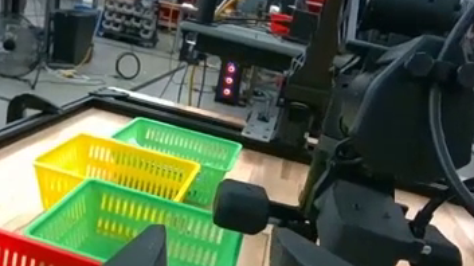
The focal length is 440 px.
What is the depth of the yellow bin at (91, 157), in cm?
53.4
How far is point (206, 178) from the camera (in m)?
0.621
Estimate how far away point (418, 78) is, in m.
0.207
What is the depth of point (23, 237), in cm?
34.8
